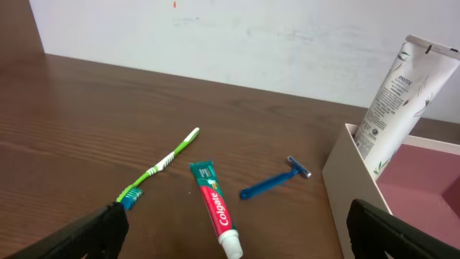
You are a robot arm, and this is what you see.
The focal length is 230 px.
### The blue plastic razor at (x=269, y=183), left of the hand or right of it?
I'm going with right.

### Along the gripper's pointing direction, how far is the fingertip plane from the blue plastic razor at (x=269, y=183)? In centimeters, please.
18.9 cm along the approach axis.

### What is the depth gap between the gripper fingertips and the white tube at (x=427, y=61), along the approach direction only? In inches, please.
Close to 6.5 in.

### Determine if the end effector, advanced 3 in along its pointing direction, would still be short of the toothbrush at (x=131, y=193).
Yes.

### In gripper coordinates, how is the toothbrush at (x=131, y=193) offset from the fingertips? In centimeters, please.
Go 11.9 cm left, 11.8 cm down and 14.4 cm forward.

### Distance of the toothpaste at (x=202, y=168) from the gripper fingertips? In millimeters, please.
My estimate: 233 mm.

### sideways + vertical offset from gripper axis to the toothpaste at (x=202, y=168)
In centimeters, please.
The sideways and vertical offset from the gripper's axis to the toothpaste at (x=202, y=168) is 4.1 cm left and 11.8 cm down.

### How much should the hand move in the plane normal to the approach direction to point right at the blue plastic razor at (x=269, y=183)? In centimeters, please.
Move 5.2 cm right and 13.8 cm down.

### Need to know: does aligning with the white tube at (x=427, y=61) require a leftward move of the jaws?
No.

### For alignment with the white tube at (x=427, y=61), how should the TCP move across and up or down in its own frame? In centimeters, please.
The in-plane displacement from the gripper axis to the white tube at (x=427, y=61) amounts to 19.4 cm right and 3.2 cm up.

